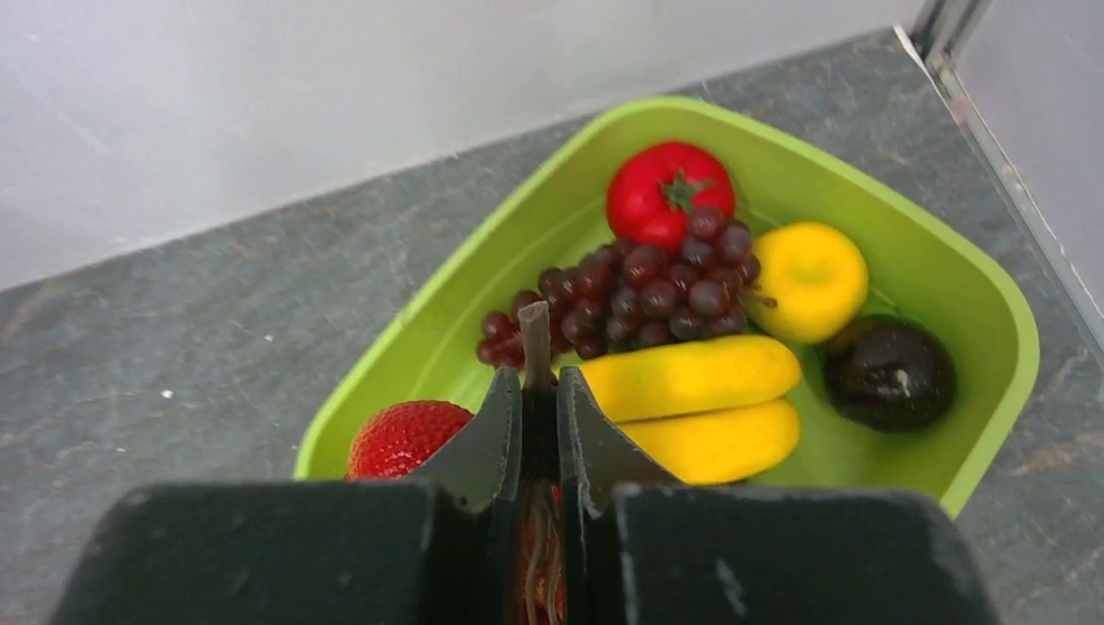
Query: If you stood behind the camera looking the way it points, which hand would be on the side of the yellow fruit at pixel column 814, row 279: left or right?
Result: Right.
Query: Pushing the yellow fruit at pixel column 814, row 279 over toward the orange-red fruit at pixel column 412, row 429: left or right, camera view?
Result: Left.
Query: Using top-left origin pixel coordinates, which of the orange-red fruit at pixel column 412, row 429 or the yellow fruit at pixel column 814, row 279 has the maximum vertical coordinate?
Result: The orange-red fruit.
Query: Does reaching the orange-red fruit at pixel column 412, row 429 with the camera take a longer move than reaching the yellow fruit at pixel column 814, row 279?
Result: No.
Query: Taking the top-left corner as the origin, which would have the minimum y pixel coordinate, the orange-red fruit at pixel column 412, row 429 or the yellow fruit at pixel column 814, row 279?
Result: The yellow fruit.
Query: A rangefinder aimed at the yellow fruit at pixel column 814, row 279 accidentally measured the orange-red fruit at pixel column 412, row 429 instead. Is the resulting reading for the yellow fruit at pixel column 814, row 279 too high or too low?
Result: Too low.
